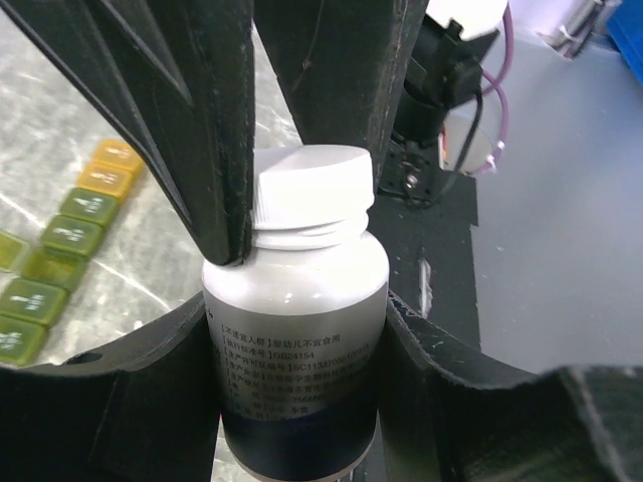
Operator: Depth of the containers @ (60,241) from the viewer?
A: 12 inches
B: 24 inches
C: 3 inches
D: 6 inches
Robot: A
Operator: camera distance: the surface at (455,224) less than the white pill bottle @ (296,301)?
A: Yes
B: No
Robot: B
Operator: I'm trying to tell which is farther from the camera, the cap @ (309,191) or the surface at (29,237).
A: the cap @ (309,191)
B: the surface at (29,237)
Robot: B
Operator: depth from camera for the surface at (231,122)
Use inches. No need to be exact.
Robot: 3 inches
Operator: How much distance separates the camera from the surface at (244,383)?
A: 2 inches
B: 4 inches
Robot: B
